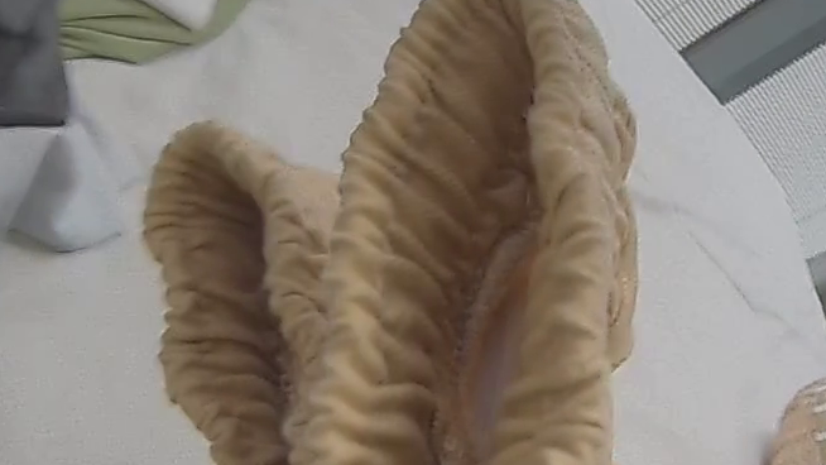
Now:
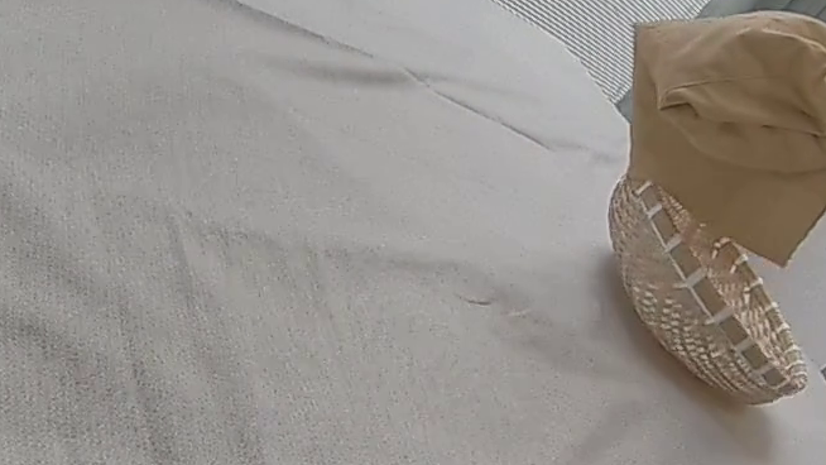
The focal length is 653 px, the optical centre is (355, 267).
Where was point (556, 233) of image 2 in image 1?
[739, 410]
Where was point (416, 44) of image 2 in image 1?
[672, 170]
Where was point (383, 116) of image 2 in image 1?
[641, 249]
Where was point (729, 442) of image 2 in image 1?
out of view
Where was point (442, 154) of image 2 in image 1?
[676, 304]
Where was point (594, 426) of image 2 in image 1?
out of view
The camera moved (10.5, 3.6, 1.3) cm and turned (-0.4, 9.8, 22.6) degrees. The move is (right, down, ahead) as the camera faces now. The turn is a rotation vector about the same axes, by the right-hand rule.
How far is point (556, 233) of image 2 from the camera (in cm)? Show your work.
In image 1: (739, 410)
Lens distortion: too large to triangulate
Depth ~ 60.3 cm
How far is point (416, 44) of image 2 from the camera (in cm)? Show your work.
In image 1: (672, 170)
Lens distortion: too large to triangulate
Depth ~ 76.3 cm
